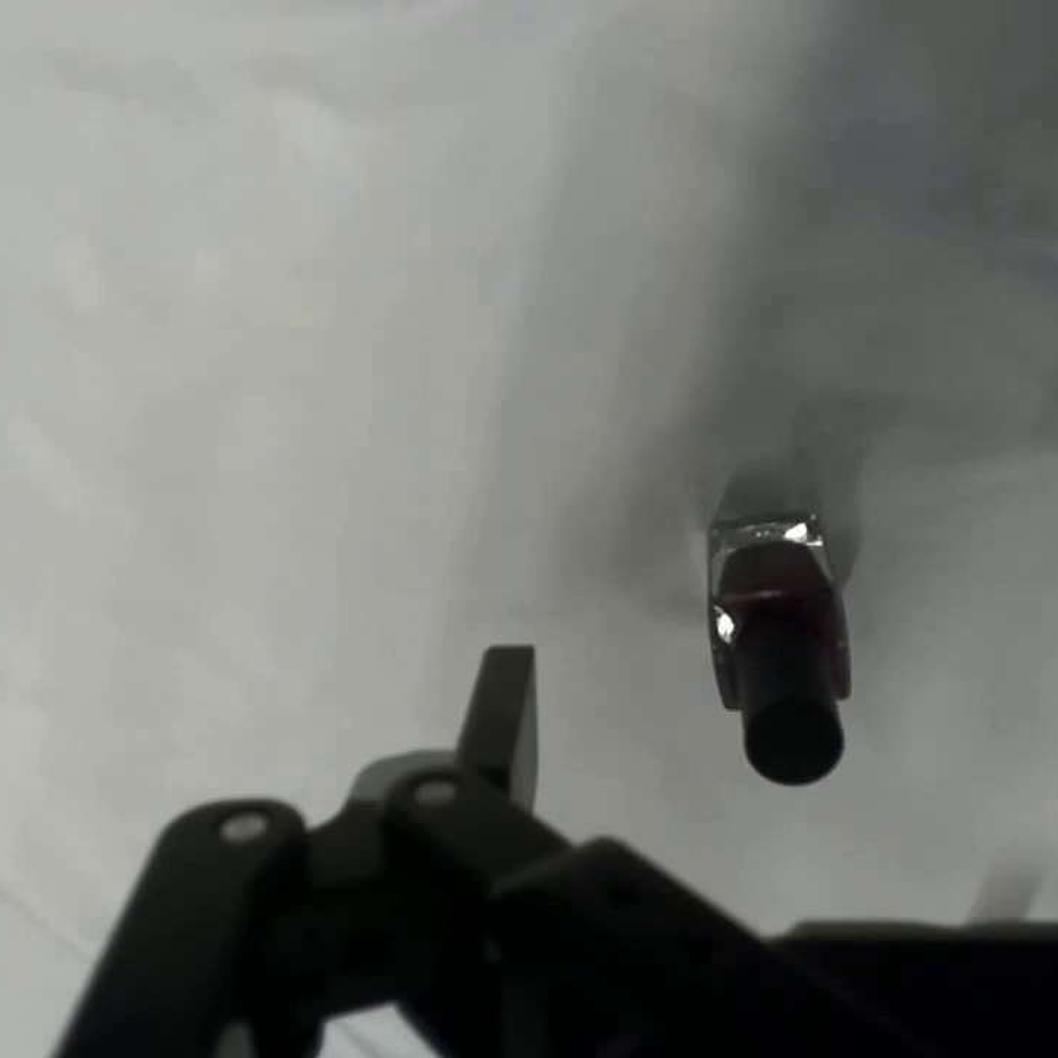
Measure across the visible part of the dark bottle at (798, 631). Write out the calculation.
Real size ~ 2.7 cm
Endpoints: (709, 637), (847, 628)
Apparent size = sqrt((847 - 709)**2 + (637 - 628)**2) = 138 px
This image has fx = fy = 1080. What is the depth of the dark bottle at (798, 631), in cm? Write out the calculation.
Depth = focal length * real size / apparent size = 1080 * 2.7 / 138 = 21.1 cm
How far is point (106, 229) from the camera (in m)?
0.242
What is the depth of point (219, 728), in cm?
28.3
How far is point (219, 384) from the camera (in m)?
0.251
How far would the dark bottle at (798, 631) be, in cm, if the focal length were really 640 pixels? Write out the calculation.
Depth = focal length * real size / apparent size = 640 * 2.7 / 138 = 12.5 cm
